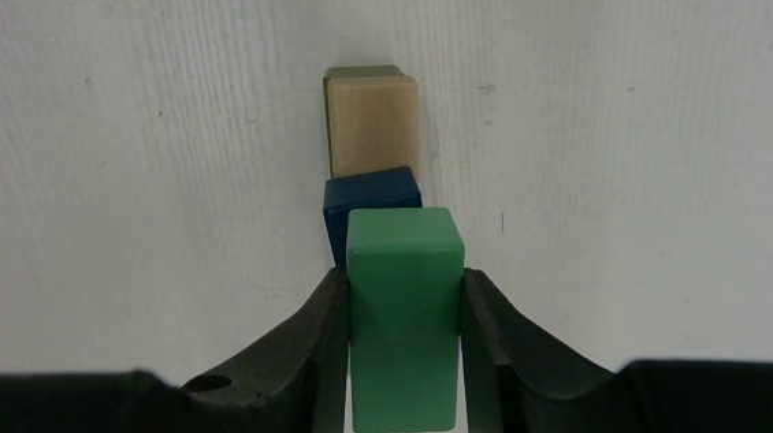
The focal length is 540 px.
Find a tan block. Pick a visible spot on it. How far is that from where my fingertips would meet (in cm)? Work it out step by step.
Where the fingertips would meet: at (411, 267), depth ~ 14.9 cm
Tan block: at (372, 111), depth ~ 17.7 cm
Forward = object depth - fingertip depth = 17.7 - 14.9 = 2.8 cm
Right of the fingertips ~ -1.3 cm
Down from the fingertips ~ -4.8 cm
Distance = sqrt(forward**2 + right**2 + down**2) = sqrt(2.8**2 + (-1.3)**2 + (-4.8)**2) = 5.7 cm
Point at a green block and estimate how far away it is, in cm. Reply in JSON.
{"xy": [407, 252], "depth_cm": 13.1}
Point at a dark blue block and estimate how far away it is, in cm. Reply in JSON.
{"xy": [391, 187], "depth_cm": 16.7}
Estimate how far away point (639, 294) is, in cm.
26.7
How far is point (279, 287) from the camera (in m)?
0.243
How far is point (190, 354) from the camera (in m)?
0.250
